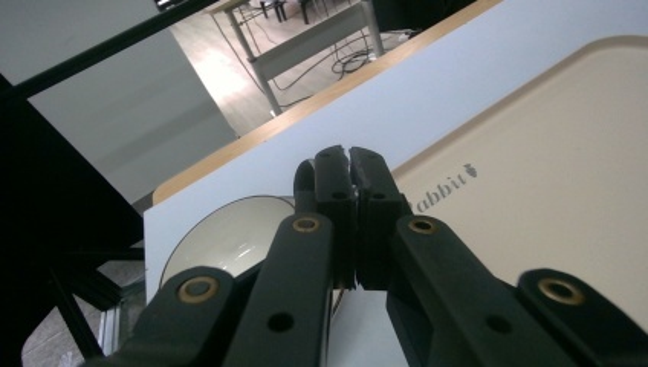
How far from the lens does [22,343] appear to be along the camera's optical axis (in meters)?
1.03

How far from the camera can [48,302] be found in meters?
1.13

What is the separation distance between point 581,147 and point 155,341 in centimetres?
35.2

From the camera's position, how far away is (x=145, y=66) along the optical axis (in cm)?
156.7

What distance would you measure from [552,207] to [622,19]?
1.116 ft

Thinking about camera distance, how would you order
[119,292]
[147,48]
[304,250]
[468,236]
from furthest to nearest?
1. [147,48]
2. [119,292]
3. [468,236]
4. [304,250]

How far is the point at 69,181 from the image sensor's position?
113.5 cm

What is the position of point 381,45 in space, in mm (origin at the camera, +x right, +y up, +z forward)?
(367, 892, 2128)

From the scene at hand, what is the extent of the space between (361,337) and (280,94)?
2.36 meters

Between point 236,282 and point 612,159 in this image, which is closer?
point 236,282

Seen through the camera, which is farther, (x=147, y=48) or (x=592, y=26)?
(x=147, y=48)

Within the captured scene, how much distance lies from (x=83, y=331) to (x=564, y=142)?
1408 millimetres

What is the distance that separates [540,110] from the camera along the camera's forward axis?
1.119 feet

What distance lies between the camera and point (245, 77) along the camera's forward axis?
9.714 feet

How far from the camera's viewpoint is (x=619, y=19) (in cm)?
41.9

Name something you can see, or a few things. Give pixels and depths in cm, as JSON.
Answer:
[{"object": "bowl", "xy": [231, 236], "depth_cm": 28.3}]

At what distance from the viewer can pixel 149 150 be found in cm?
173.0

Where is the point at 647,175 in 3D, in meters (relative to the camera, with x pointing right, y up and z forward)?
(0.245, 0.007, 0.250)
